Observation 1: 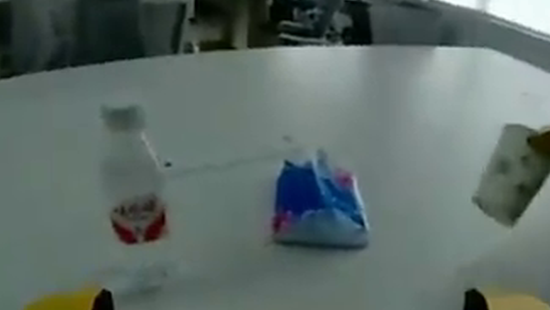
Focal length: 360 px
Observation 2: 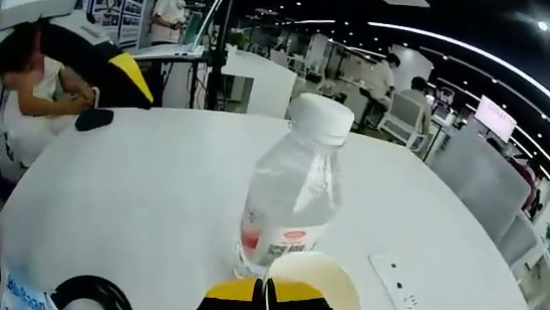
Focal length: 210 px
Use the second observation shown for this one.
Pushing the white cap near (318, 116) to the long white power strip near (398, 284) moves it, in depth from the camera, farther
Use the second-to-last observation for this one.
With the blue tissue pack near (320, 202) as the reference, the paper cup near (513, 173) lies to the right in the picture.
